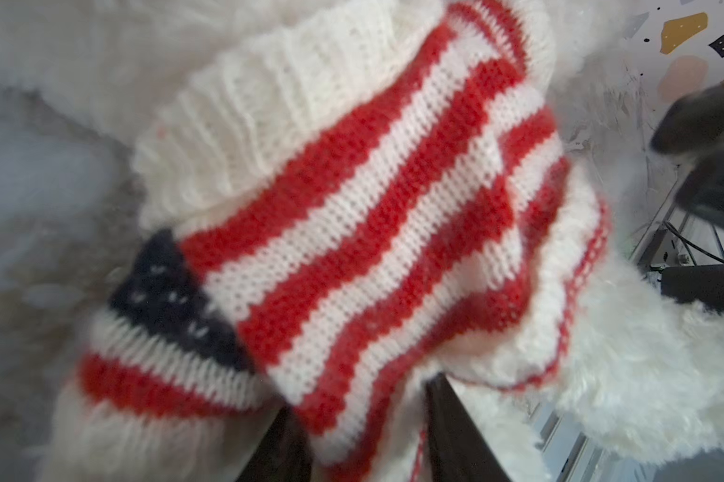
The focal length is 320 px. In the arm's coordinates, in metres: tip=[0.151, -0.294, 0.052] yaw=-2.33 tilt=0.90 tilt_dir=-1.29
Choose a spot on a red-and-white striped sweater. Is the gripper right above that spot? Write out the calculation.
Red-and-white striped sweater: at (399, 259)
Spot straight below the gripper: (368, 398)
Gap right in the picture ≈ -0.015 m (as if seen from straight overhead; perspective puts the point's pixel right of the landing spot)
Gap up in the picture ≈ 0.032 m
Picture right, in the arm's axes = (cos(yaw), sin(yaw)) = (cos(-2.33), sin(-2.33)) = (-0.688, -0.725)
Picture up, in the arm's axes = (-sin(yaw), cos(yaw)) = (0.725, -0.688)
Move = gap right · picture right + gap up · picture up = -0.015 · (-0.688, -0.725) + 0.032 · (0.725, -0.688) = (0.034, -0.011) m
Target = tip + move = (0.151, -0.294) + (0.034, -0.011) = (0.185, -0.305) m
Distance to move = √(0.034² + (-0.011)²) = 0.036 m
Lined up (within 0.02 m)? 0.036 ≥ 0.02, so no
